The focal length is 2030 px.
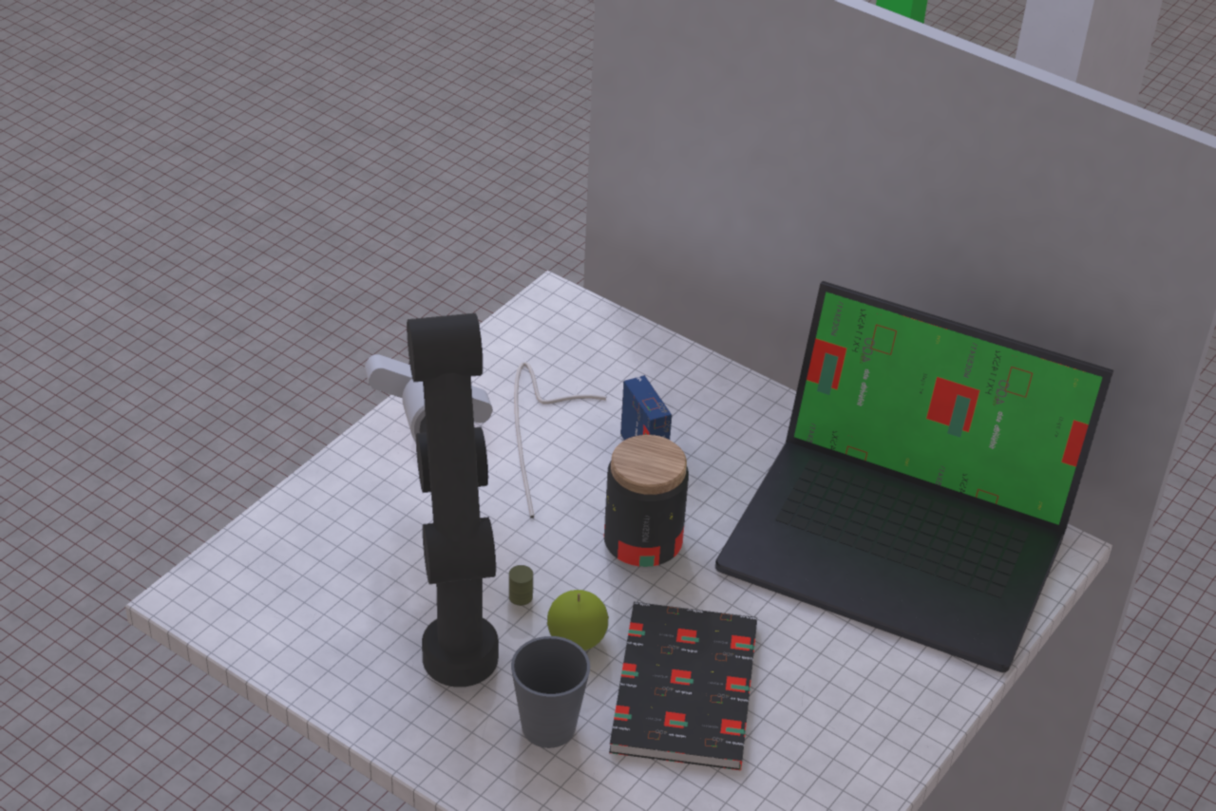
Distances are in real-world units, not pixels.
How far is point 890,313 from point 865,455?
0.179 m

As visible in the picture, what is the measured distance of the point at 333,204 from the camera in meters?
4.239

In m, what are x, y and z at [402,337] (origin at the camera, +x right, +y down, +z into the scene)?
(-0.398, -0.131, 3.927)

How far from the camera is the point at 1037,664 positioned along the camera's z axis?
2.610m

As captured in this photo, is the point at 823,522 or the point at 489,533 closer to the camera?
the point at 489,533

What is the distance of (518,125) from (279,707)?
8.480 feet

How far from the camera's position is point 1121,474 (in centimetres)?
235.6

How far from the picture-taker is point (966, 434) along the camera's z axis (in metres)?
2.283

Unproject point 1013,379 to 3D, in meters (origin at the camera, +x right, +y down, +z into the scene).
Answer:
(0.446, -0.029, 2.236)

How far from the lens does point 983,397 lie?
2.258m

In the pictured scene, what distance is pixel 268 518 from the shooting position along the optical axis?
2267mm

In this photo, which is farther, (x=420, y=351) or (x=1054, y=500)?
(x=1054, y=500)

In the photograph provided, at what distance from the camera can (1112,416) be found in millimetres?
2317

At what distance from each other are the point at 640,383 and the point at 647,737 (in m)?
0.465

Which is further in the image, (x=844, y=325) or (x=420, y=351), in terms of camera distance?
(x=844, y=325)

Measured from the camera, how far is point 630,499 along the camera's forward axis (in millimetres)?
2163

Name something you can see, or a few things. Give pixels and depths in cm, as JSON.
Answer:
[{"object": "jar", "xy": [646, 500], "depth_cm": 215.9}, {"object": "cylinder", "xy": [521, 585], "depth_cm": 216.3}]

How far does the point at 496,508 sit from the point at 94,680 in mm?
1237
